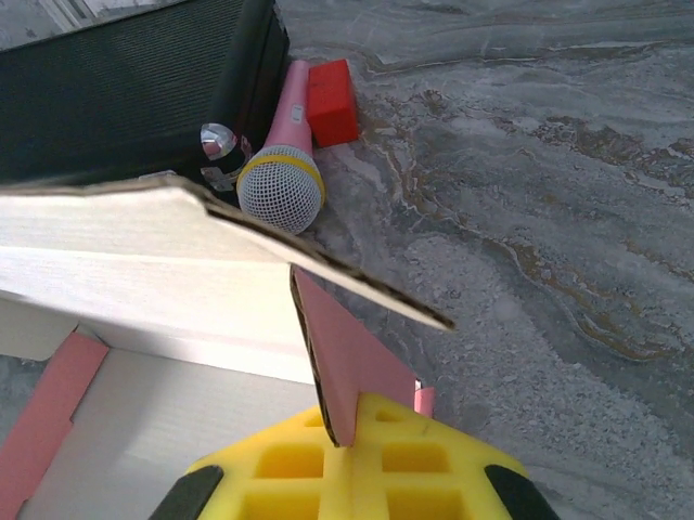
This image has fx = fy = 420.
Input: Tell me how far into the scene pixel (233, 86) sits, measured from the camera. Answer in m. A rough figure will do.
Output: 0.27 metres
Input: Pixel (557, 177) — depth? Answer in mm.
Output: 246 millimetres
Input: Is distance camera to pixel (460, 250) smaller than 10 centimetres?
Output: no
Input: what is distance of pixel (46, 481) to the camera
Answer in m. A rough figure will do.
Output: 0.22 metres
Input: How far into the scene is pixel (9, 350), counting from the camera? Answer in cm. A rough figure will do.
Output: 22 centimetres
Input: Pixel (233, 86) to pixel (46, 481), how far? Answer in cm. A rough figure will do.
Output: 25 centimetres
